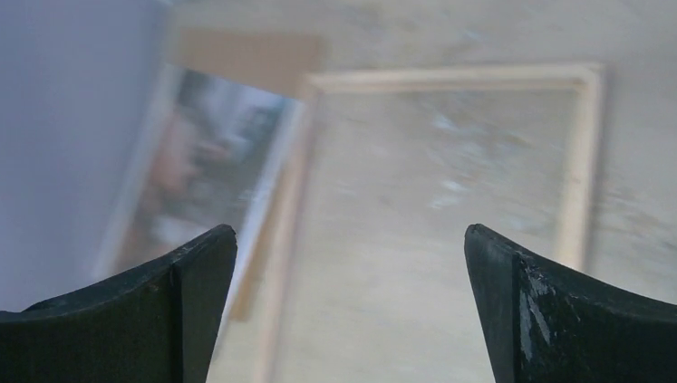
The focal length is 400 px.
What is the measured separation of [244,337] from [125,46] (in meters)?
0.56

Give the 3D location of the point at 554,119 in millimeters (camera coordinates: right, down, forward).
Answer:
(212, -71, 376)

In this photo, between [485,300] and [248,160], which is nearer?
[485,300]

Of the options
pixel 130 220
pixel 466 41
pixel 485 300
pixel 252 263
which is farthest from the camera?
pixel 130 220

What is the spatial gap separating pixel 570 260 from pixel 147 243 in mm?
612

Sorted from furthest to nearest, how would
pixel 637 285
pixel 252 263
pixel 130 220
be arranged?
pixel 130 220 → pixel 252 263 → pixel 637 285

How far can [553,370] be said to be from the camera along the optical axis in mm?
83

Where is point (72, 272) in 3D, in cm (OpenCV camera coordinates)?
(-44.3, 13.5, 66.8)

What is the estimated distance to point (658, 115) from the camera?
0.33 meters

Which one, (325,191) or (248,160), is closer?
(325,191)

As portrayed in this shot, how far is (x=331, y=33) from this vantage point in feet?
1.75

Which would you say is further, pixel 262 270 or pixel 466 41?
pixel 262 270

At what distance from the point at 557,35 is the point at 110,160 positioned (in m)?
0.71

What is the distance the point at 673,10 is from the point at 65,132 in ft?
2.65

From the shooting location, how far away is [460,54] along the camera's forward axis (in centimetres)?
43.4

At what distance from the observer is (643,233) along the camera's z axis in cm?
32.8

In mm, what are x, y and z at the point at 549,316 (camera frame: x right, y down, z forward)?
(46, 27, 84)

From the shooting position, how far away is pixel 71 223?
66.3 cm

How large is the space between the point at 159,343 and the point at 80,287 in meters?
0.72

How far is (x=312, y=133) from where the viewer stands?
1.720ft

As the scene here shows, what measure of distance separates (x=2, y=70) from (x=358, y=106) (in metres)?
0.52

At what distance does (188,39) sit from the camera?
686 millimetres

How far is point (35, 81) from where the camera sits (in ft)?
2.01
